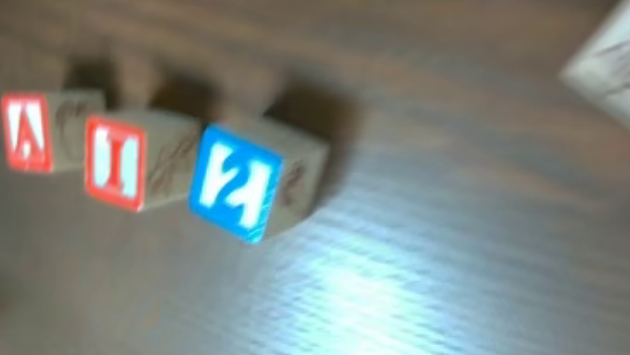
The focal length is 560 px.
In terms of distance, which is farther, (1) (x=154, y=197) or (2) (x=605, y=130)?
(1) (x=154, y=197)

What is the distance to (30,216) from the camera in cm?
27.5

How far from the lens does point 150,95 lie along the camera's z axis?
0.22m

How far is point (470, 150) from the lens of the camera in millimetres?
167

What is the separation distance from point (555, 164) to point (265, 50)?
0.10 metres

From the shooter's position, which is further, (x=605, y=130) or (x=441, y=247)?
(x=441, y=247)

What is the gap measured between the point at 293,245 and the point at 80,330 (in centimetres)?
14.1

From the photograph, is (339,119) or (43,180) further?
(43,180)

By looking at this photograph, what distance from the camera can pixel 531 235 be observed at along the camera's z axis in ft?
0.54

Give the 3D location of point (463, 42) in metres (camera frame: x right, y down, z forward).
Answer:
(0.042, -0.038, 0.163)

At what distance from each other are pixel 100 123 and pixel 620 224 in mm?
165

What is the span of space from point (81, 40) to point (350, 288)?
154 mm

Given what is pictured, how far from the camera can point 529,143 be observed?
159 mm

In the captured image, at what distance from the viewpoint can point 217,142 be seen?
17.2 cm

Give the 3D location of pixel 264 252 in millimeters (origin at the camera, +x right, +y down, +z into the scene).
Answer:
(-19, 28, 209)

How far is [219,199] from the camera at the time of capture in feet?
0.57

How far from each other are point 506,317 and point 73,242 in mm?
197

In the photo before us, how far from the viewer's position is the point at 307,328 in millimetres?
205

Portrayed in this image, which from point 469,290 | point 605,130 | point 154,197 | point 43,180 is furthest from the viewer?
point 43,180

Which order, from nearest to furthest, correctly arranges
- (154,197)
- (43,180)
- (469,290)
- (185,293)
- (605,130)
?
(605,130), (469,290), (154,197), (185,293), (43,180)

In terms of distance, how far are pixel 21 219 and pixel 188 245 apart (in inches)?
4.47

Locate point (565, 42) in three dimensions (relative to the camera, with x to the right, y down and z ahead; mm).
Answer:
(65, -35, 152)

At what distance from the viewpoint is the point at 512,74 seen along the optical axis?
15.9 cm
